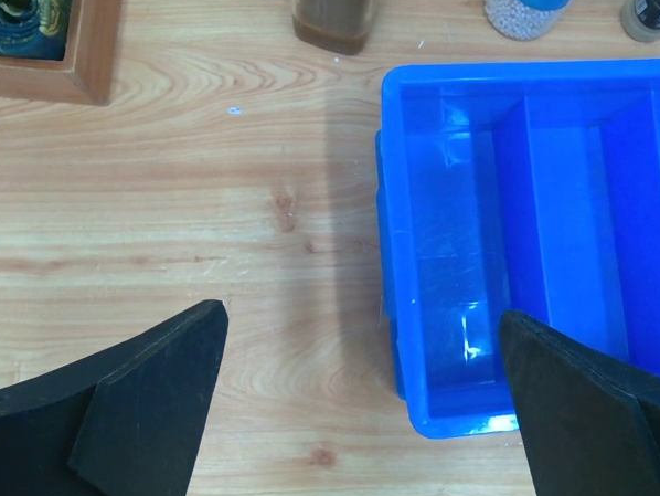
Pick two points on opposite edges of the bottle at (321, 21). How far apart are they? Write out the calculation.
Actual size: about 5.4 cm
Edge pixels: (294, 21), (372, 21)
Size in the image = 372 - 294 = 78 px
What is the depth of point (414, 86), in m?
0.264
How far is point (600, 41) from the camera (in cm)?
36.6
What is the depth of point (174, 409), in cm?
11.2
